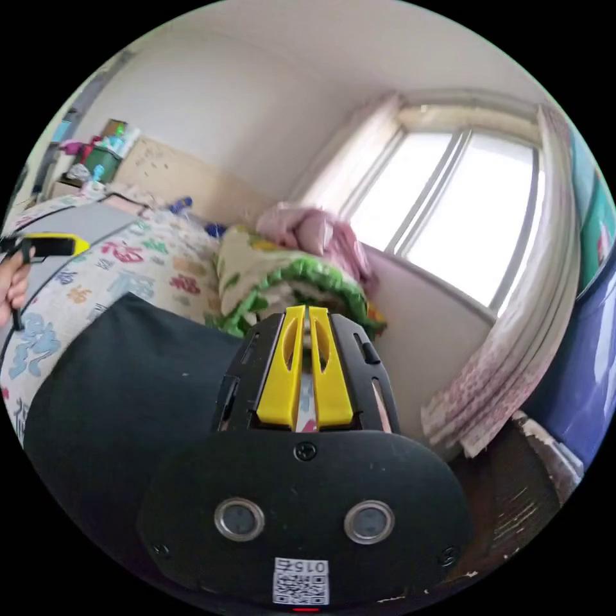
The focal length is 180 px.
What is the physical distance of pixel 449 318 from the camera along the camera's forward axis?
1329 mm

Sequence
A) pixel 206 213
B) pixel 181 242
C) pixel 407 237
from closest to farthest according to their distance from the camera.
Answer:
pixel 181 242, pixel 407 237, pixel 206 213

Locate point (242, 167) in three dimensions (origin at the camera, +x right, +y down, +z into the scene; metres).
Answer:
(-1.548, -3.432, 3.273)

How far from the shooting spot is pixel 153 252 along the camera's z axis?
1053 mm

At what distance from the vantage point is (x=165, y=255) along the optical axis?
114.5 cm

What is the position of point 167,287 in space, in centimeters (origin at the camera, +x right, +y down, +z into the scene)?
(-81.1, -15.2, 85.4)

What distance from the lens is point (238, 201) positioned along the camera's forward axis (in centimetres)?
368.6

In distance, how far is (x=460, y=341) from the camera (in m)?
1.181

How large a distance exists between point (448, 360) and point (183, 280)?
2096 millimetres

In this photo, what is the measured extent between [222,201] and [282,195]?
4.973 ft

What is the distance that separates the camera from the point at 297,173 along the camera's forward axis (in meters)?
3.872

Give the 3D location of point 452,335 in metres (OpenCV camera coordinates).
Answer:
(1.232, 0.190, 1.268)

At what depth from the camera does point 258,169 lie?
345.4 centimetres

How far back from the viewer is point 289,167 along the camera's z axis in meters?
3.705

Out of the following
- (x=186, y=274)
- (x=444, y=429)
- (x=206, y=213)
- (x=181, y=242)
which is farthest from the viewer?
(x=206, y=213)

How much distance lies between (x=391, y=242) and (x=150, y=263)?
3195 millimetres

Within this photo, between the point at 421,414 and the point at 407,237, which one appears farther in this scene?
the point at 407,237

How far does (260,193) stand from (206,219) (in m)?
1.449

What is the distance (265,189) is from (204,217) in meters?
1.627

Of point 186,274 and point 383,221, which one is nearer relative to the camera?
point 186,274

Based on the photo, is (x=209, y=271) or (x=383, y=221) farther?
(x=383, y=221)

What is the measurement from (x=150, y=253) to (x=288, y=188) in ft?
13.629

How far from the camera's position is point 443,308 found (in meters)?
1.362
